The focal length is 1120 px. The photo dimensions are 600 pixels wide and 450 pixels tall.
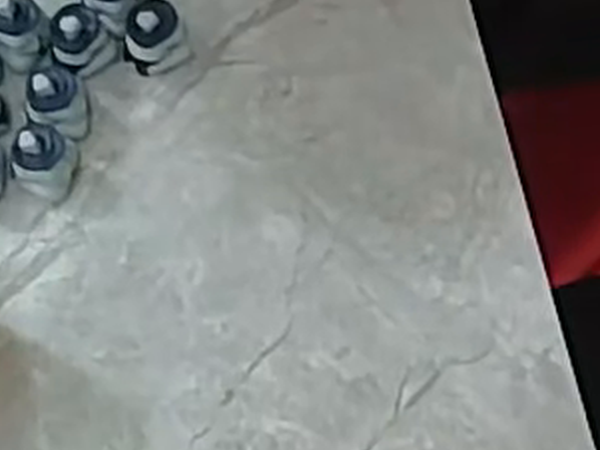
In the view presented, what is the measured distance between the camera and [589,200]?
0.604m

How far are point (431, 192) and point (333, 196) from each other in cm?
1.8

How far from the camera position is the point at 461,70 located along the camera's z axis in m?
0.222

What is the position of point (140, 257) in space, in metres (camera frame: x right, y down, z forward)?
(-0.029, 0.006, 0.203)

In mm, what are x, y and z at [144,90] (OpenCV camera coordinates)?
(-29, -26, 214)

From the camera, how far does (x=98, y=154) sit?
209 mm

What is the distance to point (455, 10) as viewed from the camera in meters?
0.226

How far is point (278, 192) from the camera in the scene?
21.0 centimetres

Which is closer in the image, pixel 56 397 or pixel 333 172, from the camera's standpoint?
pixel 56 397

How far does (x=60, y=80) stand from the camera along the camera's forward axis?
200mm

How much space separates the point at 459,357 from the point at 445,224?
25 mm

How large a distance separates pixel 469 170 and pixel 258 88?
42mm

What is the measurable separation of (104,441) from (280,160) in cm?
6.1

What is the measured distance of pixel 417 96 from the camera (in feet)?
0.721

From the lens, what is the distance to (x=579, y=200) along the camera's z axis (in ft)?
1.973

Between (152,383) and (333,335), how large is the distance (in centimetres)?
3.3

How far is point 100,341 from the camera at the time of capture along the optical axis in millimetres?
196

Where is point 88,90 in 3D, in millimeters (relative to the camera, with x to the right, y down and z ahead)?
(-40, -26, 213)

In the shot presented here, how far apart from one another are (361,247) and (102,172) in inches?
1.95
